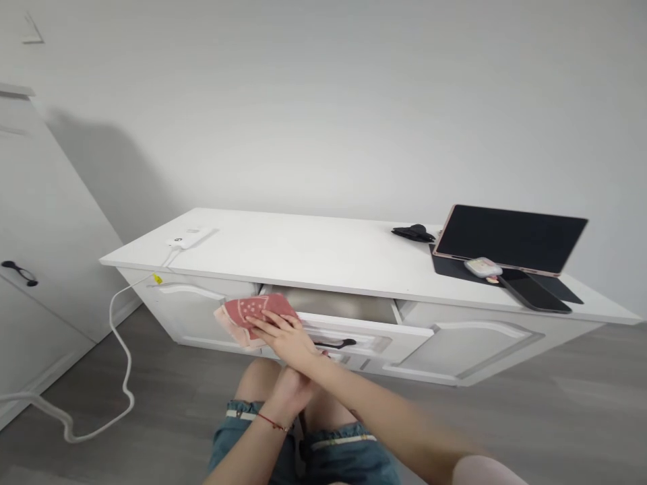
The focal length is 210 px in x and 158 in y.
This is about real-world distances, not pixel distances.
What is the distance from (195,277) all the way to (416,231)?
0.692m

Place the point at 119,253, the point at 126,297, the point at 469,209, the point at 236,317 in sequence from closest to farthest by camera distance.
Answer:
1. the point at 236,317
2. the point at 119,253
3. the point at 469,209
4. the point at 126,297

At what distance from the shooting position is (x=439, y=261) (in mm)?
637

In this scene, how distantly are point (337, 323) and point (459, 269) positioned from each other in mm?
381

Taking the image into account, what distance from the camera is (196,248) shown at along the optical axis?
1.747 feet

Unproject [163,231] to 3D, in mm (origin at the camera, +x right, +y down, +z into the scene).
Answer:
(-504, -48, 583)

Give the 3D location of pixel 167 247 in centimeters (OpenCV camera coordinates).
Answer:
(-42.8, 1.9, 51.1)

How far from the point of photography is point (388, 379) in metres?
0.928

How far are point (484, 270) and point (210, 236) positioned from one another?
0.735 m

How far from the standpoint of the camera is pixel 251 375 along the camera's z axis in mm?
472

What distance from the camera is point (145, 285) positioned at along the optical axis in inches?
21.88

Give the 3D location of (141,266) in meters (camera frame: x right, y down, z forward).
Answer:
(-0.468, 0.084, 0.467)

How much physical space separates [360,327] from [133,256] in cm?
60.2

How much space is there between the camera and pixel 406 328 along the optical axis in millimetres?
441

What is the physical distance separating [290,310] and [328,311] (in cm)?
28.5

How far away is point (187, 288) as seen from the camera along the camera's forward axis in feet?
1.818

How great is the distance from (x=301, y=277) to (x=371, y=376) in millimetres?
785

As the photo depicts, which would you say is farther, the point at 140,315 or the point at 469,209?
the point at 140,315

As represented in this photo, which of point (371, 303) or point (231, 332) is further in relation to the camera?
point (371, 303)

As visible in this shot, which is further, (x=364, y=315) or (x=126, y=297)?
(x=126, y=297)

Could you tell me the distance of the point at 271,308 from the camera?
41.8cm

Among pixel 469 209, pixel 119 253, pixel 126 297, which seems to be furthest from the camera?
pixel 126 297

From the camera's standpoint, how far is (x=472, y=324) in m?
0.599
